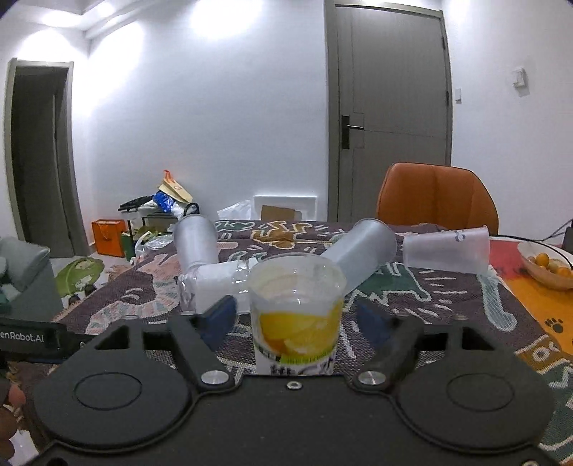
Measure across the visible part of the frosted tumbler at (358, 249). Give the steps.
Real size ≈ 6.9 cm
Edge pixels: (346, 233), (375, 271)
Size in the image = √((375 - 346)² + (271 - 233)²) = 48 px
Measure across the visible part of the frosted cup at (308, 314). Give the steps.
Real size ≈ 5.3 cm
Edge pixels: (251, 314), (341, 314)
Size in the image = 341 - 251 = 90 px
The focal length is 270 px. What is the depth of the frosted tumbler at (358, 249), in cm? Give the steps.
Depth = focal length · real size / size in the image = 270 · 6.9 / 48 = 38.8 cm
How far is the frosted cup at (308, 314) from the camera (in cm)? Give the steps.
Depth = focal length · real size / size in the image = 270 · 5.3 / 90 = 15.9 cm
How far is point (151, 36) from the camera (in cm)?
150.4
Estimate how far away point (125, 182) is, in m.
1.98
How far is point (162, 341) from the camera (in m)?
0.08
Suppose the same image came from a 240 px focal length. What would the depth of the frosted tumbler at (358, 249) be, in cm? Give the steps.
Depth = focal length · real size / size in the image = 240 · 6.9 / 48 = 34.5 cm
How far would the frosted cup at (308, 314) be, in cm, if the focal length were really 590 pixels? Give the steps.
Depth = focal length · real size / size in the image = 590 · 5.3 / 90 = 34.7 cm
